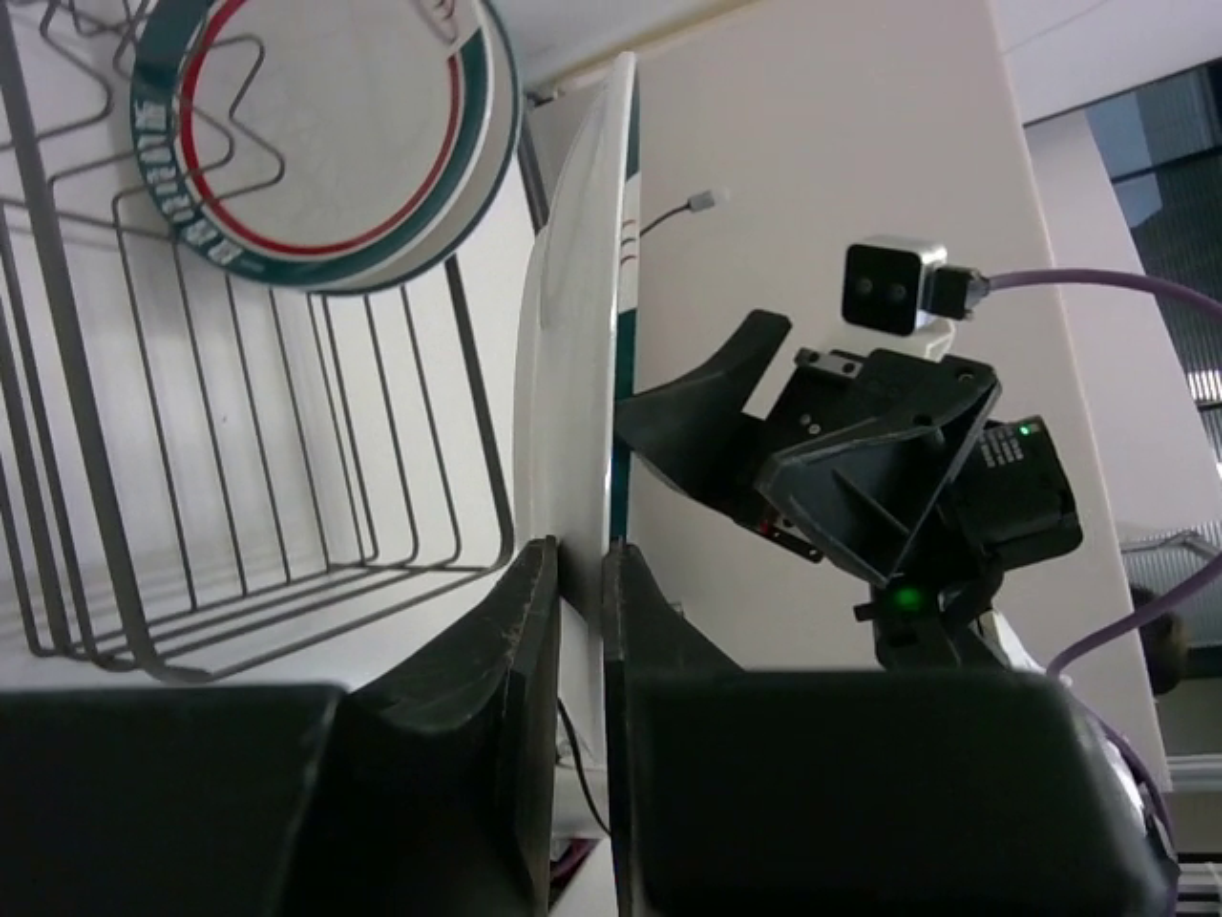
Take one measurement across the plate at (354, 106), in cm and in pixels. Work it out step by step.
True size ≈ 18.9 cm
Edge pixels: (134, 144), (482, 144)
Size in pixels = 482 − 134 = 348 px
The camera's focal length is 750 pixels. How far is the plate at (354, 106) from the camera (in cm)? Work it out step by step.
Depth = focal length × true size ÷ size in pixels = 750 × 18.9 ÷ 348 = 40.7 cm
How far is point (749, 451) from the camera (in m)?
0.361
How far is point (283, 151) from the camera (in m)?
0.385
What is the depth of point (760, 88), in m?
0.987
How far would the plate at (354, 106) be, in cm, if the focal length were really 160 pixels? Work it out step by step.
Depth = focal length × true size ÷ size in pixels = 160 × 18.9 ÷ 348 = 8.7 cm
